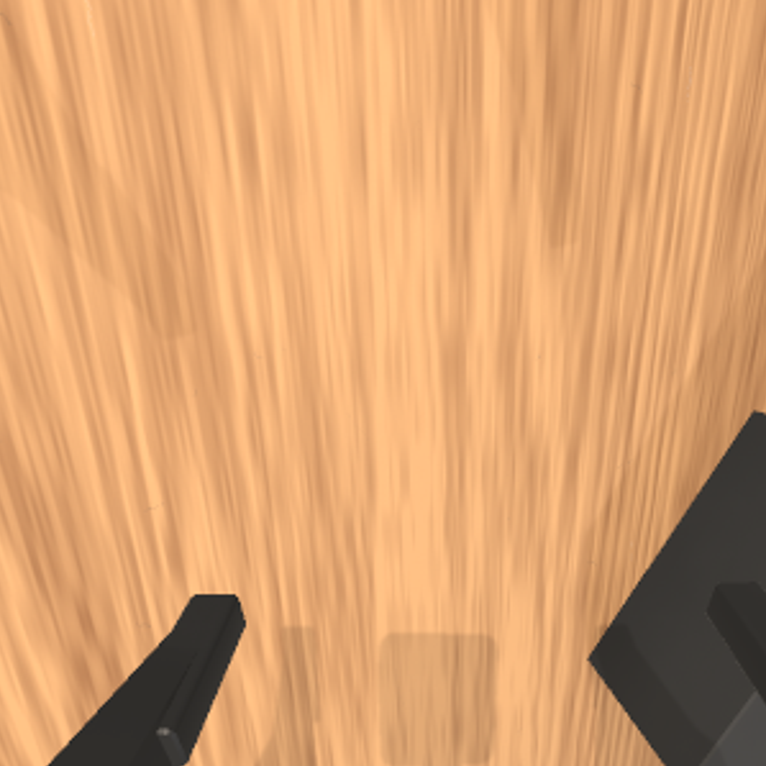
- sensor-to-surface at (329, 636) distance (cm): 17.3
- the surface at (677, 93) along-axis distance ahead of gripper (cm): 10.2
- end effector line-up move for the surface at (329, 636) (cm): 4.9 left, then 6.2 down
